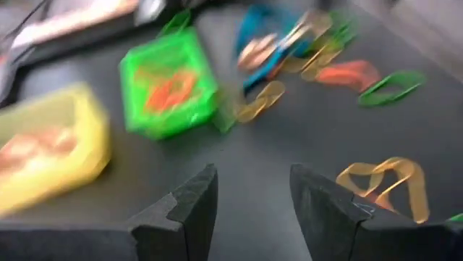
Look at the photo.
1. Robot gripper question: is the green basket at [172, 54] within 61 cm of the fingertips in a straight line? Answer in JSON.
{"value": true}
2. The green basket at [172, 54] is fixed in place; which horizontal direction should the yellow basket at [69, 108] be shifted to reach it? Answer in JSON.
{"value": "right"}
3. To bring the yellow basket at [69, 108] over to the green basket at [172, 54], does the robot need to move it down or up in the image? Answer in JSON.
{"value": "up"}
